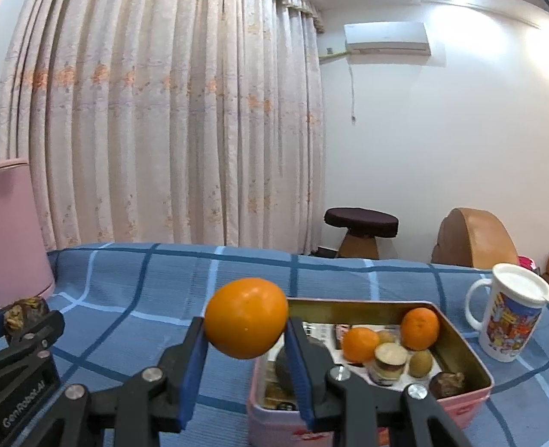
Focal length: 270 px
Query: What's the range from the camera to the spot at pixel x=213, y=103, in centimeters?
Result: 128.9 centimeters.
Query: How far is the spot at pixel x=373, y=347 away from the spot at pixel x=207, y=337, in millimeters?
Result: 186 millimeters.
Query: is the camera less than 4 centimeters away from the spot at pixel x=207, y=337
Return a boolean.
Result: False
